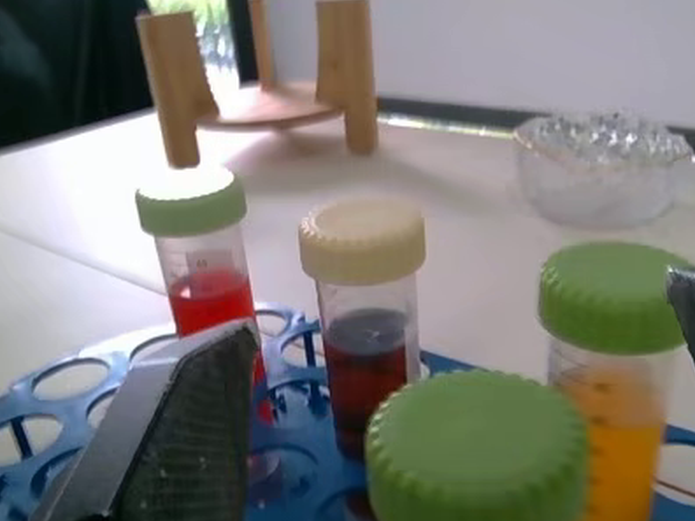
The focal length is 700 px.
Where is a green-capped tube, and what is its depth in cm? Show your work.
Position in the image: (476, 479)
Endpoints: (371, 500), (583, 481)
Size in pixels = √((583 - 371)² + (500 - 481)²) = 213 px
True size ≈ 3.3 cm
Distance = focal length · true size / size in pixels = 700 · 3.3 / 213 = 10.8 cm
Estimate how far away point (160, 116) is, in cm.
63.4
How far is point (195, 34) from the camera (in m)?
0.633
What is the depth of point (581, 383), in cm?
15.5
